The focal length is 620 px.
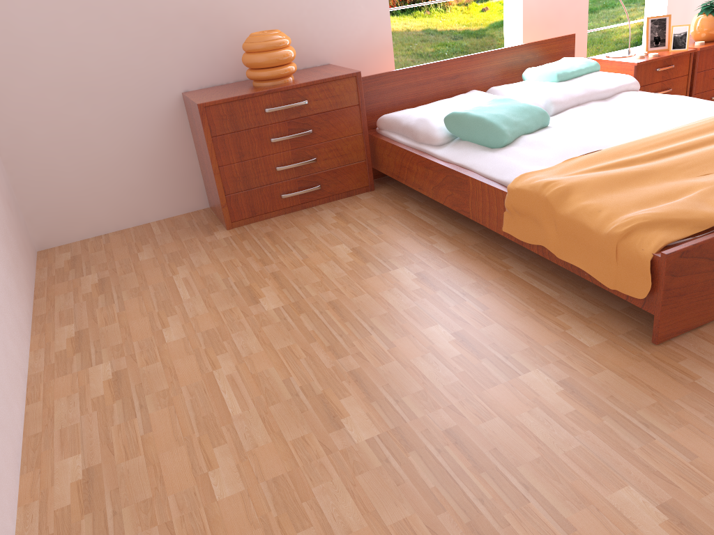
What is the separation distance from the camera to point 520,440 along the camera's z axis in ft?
5.01

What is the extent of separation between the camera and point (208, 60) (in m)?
3.11

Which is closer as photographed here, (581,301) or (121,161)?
(581,301)

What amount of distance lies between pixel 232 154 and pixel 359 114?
673 millimetres

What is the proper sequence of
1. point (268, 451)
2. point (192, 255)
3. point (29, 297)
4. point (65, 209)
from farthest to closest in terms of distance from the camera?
point (65, 209) > point (192, 255) > point (29, 297) > point (268, 451)

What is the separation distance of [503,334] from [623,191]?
63cm

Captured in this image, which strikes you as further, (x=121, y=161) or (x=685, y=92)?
(x=685, y=92)

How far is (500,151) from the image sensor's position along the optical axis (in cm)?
259

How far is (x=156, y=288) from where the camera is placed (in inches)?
101

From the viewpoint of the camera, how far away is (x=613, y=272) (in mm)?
1844

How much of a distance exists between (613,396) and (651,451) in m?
0.21

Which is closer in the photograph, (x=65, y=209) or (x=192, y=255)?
(x=192, y=255)

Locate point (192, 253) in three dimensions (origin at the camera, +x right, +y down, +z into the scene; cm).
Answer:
(-76, -6, 284)

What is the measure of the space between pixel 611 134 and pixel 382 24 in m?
1.45

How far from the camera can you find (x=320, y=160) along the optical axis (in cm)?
312

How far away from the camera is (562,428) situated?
1549mm

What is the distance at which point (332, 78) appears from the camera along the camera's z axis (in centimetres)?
298

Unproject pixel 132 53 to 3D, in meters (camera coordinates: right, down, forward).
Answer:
(-1.07, -1.03, 2.96)

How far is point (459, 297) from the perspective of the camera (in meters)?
2.19

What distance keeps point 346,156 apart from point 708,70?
2.21 meters

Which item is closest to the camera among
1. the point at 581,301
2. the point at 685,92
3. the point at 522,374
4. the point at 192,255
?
the point at 522,374

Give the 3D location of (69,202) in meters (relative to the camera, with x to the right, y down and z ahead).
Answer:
(-1.44, -0.33, 3.09)

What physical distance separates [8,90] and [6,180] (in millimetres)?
407
